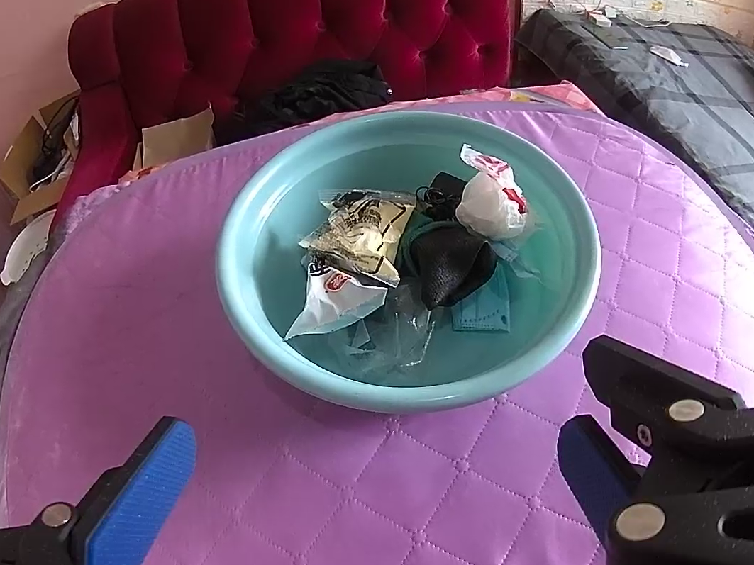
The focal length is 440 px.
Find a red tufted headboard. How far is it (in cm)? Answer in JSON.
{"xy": [310, 10], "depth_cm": 94.8}
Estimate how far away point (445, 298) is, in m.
0.298
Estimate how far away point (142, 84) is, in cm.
95.1
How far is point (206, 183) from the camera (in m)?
0.475
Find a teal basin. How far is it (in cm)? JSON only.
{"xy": [253, 315], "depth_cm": 26.8}
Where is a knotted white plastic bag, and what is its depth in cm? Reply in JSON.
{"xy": [491, 205], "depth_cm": 30.2}
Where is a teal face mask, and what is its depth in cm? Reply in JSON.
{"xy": [480, 315], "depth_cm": 33.9}
